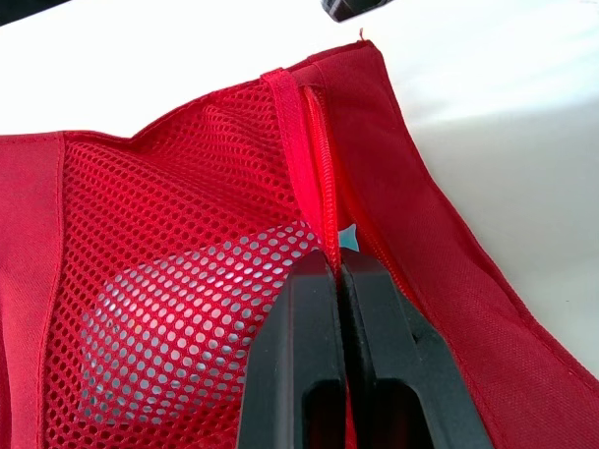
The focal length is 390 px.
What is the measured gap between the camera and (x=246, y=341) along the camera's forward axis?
0.328 feet

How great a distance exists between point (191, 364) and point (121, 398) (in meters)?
0.022

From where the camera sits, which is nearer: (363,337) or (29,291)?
(363,337)

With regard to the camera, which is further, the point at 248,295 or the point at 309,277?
the point at 248,295

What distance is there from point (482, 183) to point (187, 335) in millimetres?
129

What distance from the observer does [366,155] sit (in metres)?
0.131

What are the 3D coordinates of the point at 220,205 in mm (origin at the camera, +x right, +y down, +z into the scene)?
(-25, -6, 121)

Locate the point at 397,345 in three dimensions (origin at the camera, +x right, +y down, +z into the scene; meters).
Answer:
(0.016, 0.019, 0.062)

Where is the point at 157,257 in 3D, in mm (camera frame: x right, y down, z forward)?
(-43, 10, 118)

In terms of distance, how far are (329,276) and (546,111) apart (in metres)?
0.156

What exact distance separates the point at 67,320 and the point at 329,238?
87 mm

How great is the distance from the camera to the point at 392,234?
127 millimetres

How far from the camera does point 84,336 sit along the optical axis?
0.114 metres

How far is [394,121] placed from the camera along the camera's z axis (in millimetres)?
146

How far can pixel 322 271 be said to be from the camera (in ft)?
0.254

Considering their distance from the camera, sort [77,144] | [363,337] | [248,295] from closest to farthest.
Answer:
[363,337] < [248,295] < [77,144]

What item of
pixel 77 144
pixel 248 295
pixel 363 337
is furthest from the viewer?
pixel 77 144

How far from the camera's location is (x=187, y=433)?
0.324 feet

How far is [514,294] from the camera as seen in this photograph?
13.0 centimetres

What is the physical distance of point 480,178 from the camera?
0.529 ft

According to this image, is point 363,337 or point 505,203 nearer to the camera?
point 363,337

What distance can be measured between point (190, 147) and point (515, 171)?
131 millimetres
